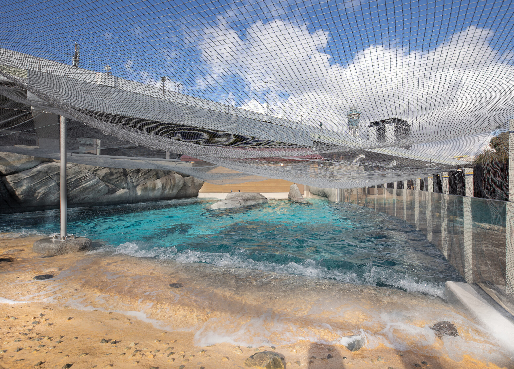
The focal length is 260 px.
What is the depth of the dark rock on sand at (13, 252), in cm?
369.9
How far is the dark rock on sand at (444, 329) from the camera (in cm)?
185.8
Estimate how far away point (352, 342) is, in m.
1.723
